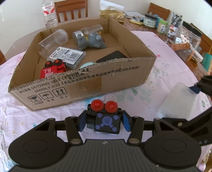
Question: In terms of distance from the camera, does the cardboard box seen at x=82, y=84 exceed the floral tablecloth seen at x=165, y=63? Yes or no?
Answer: No

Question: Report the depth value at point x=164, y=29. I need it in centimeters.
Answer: Approximately 37.8 cm

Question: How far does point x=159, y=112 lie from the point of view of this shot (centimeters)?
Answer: Approximately 15.3 cm

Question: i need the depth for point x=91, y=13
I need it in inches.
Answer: Approximately 37.6 in

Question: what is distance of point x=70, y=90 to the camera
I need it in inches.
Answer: Approximately 5.6 in

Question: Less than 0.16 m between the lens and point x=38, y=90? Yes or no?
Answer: Yes

